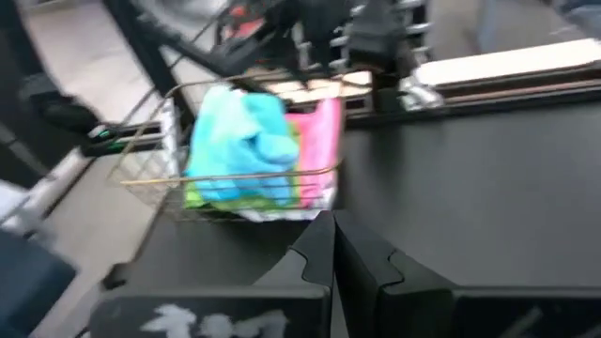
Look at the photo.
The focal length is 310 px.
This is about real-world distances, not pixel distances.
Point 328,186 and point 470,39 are 2292 millimetres apart.
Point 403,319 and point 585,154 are 486 millimetres apart.
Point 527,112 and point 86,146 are 801 millimetres apart.
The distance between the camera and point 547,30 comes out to 1996 millimetres.
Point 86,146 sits 618 millimetres from the camera.
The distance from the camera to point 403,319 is 49 millimetres.
